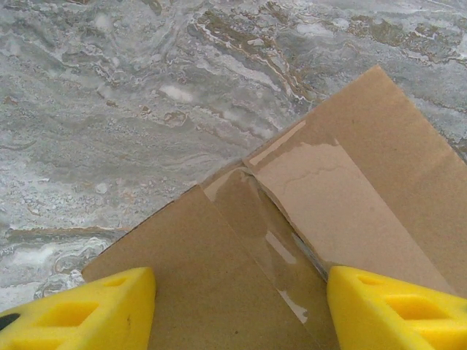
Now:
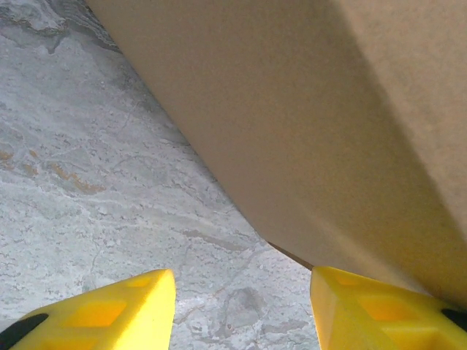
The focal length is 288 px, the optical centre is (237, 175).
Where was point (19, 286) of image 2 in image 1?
out of view
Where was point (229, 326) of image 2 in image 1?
out of view
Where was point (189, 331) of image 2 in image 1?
out of view
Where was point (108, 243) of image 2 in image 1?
out of view
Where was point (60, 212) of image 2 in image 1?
out of view
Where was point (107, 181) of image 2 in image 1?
out of view
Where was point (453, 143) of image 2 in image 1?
out of view
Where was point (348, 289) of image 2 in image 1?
on the gripper
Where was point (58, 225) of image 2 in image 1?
out of view
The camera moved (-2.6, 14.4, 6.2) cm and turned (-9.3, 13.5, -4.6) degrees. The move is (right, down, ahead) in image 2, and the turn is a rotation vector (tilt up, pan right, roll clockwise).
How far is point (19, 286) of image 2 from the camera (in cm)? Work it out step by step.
Same point in image 1: out of view, so can't triangulate
Estimated depth ≈ 16.9 cm
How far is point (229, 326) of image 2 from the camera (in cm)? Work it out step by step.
Same point in image 1: out of view, so can't triangulate
Estimated depth ≈ 20.3 cm
